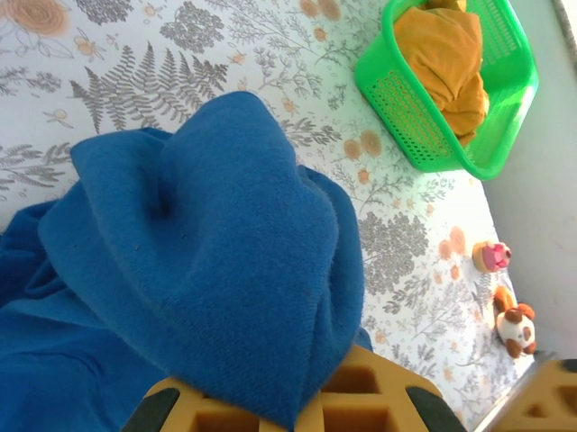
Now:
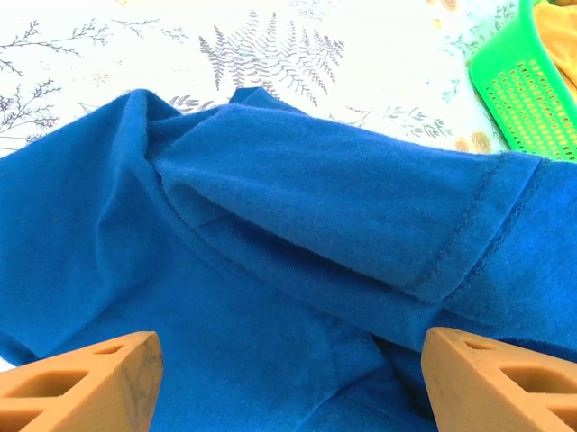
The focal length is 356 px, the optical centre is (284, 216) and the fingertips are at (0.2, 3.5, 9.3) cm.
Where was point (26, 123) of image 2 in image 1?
out of view
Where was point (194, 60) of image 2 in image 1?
[68, 107]
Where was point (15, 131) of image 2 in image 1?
out of view
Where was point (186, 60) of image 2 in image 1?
[59, 109]
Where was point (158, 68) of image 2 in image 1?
[29, 121]
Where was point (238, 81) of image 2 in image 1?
[118, 121]
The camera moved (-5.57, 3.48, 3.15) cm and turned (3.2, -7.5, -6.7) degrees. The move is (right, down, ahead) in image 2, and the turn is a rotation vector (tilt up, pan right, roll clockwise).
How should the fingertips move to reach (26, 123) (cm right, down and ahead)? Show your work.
In image 1: out of view, so can't triangulate
Depth ≈ 22.8 cm
Right of the camera ≈ -16.8 cm
Down from the camera ≈ -6.0 cm
From the fingertips = (right, down, depth) − fingertips = (-16.8, -6.0, 22.8) − (0.2, 3.5, 9.3) = (-17.0, -9.5, 13.5) cm
Would the fingertips close on that exact spot? no
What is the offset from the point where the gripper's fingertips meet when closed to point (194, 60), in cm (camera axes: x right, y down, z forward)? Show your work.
In image 1: (68, 107)
Lens distortion: small
With the camera's turn undone = (68, 107) rotated by (-3.2, 7.5, 6.7) degrees = (142, 115)
Disparity in y = 115 − 60 = 55 px
Pixels from centre = 115 − 216 = -101 px
Depth = (focal length × move down − pixels from centre × move ahead) ÷ disparity = (356 × 3.48 − (-101) × 3.15) ÷ 55 = (1238.88 − (-318.15)) ÷ 55 = 1557.03 ÷ 55 = 28.3 cm
Right of the camera = (x − centre x) × depth ÷ focal length = (194 − 284) × 28.3 ÷ 356 = -7.2 cm
Down from the camera = (y − centre y) × depth ÷ focal length = (60 − 216) × 28.3 ÷ 356 = -12.4 cm
From the fingertips = (right, down, depth) − fingertips = (-7.2, -12.4, 28.3) − (0.2, 3.5, 9.3) = (-7.4, -15.9, 19.0) cm
Would the fingertips close on that exact spot? no
